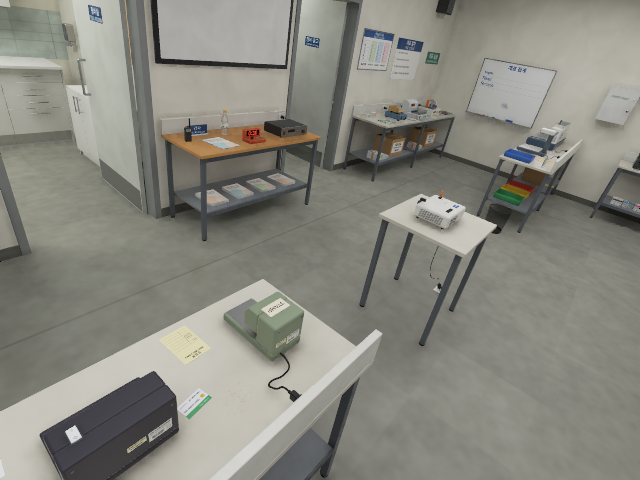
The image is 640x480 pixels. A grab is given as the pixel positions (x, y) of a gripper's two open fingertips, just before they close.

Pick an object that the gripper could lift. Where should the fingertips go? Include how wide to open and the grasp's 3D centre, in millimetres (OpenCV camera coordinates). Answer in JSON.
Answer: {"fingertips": [[62, 441], [84, 430]], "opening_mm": 39, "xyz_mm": [-529, 421, 767]}

